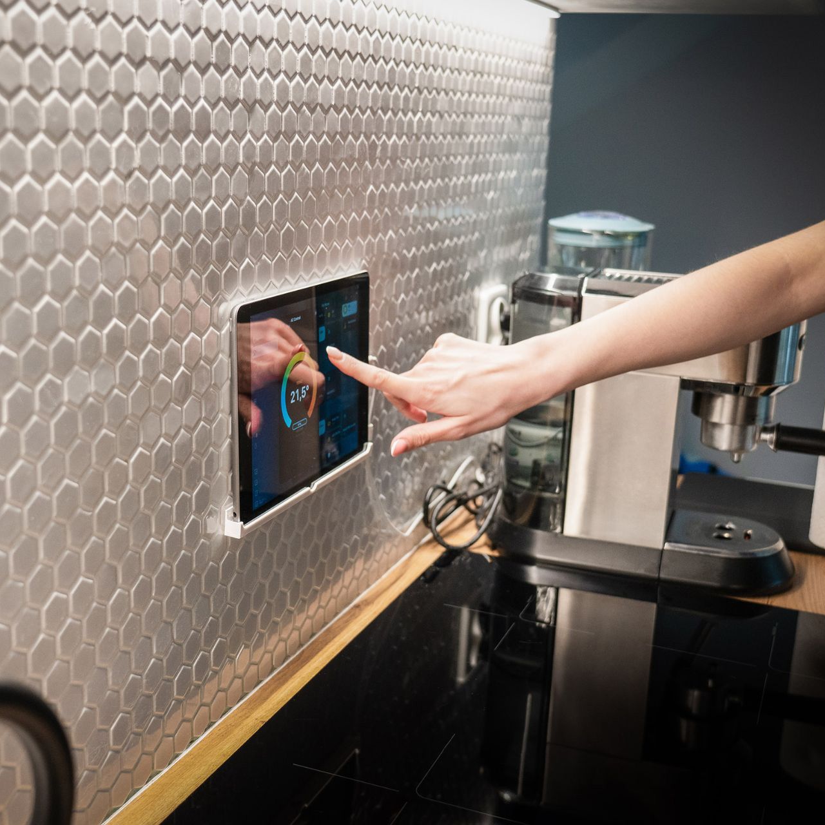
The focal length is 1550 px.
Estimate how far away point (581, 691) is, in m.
1.26
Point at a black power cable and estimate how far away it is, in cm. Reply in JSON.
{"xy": [465, 499], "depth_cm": 156.2}
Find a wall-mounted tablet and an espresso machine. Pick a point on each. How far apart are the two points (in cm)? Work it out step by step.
Wall-mounted tablet: pixel (296, 391), depth ≈ 121.7 cm
Espresso machine: pixel (632, 453), depth ≈ 145.0 cm
Difference in the image plane ≈ 31.1 cm
Depth difference = 145.0 − 121.7 = 23.3 cm
Straight-line distance = √(difference in the image plane² + depth difference²) = √(31.1² + 23.3²) = 38.9 cm
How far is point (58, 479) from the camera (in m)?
1.02
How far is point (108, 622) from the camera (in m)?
1.07
